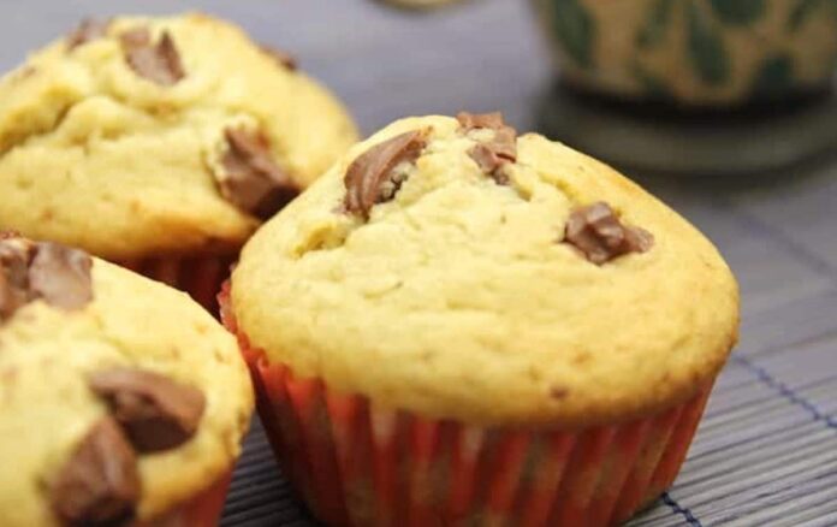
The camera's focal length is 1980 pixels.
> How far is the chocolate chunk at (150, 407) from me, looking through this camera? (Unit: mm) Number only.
257
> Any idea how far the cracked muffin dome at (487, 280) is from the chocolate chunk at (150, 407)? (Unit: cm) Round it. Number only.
5
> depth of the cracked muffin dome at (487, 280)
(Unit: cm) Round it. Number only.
28
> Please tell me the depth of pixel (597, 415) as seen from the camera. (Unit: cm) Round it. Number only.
27
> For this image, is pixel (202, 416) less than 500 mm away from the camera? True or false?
true
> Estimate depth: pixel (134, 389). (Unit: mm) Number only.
258
